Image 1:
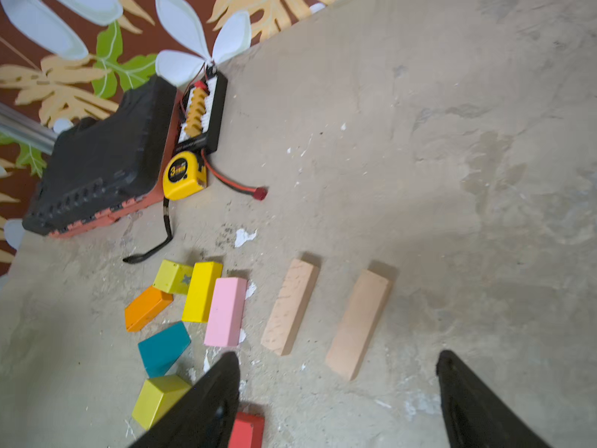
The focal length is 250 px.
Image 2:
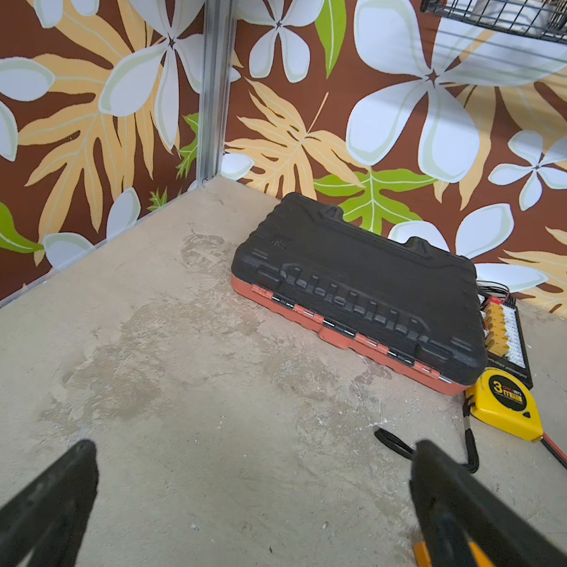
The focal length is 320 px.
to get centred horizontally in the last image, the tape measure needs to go left.
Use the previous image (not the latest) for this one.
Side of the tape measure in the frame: left.
